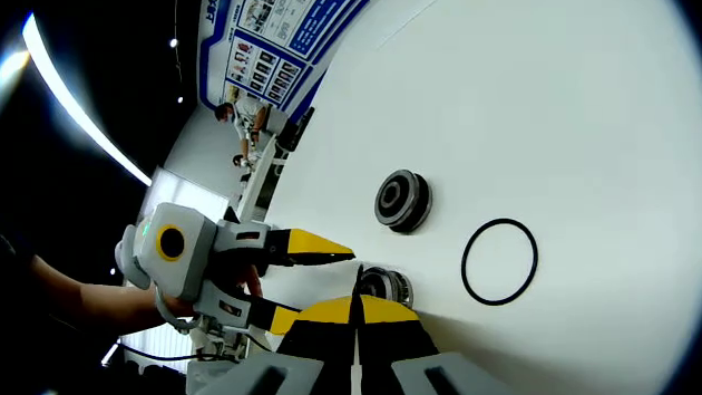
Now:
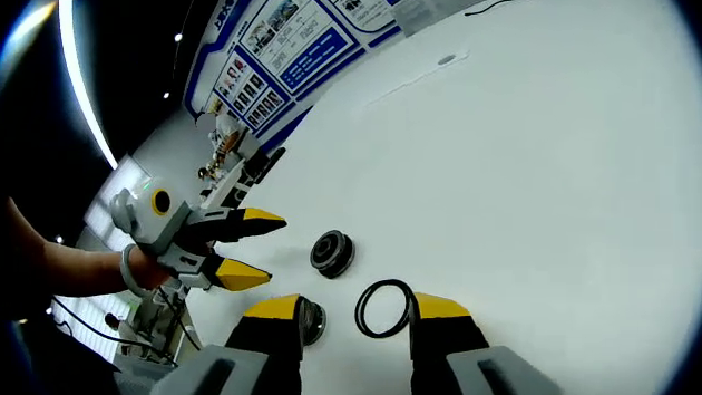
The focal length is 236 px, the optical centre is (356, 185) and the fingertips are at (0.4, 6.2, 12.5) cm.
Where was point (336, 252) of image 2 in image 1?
[409, 198]
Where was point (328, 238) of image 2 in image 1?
[394, 181]
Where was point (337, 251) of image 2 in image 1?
[410, 197]
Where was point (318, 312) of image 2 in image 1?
[400, 282]
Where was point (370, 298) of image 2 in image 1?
[471, 250]
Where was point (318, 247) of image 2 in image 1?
[382, 196]
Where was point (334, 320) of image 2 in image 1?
[425, 288]
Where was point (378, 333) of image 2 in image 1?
[491, 298]
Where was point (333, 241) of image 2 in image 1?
[402, 185]
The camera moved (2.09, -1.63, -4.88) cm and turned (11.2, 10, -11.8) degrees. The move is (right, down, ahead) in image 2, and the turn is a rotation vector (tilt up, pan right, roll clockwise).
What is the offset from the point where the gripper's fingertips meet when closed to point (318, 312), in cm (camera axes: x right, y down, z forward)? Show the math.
In image 1: (400, 282)
Lens distortion: too large to triangulate
Estimated depth ≈ 17.1 cm
Right of the camera ≈ -3.1 cm
Down from the camera ≈ 10.4 cm
From the fingertips = (right, down, depth) - fingertips = (-3.1, 10.4, 17.1) - (0.4, 6.2, 12.5) = (-3.5, 4.2, 4.6) cm
If I closed now, would that point be between the fingertips? no
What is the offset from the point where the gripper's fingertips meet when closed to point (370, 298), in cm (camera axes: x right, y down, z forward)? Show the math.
In image 1: (471, 250)
Lens distortion: too large to triangulate
Estimated depth ≈ 16.1 cm
Right of the camera ≈ 1.0 cm
Down from the camera ≈ 8.4 cm
From the fingertips = (right, down, depth) - fingertips = (1.0, 8.4, 16.1) - (0.4, 6.2, 12.5) = (0.6, 2.2, 3.6) cm
If I closed now, would that point be between the fingertips? no
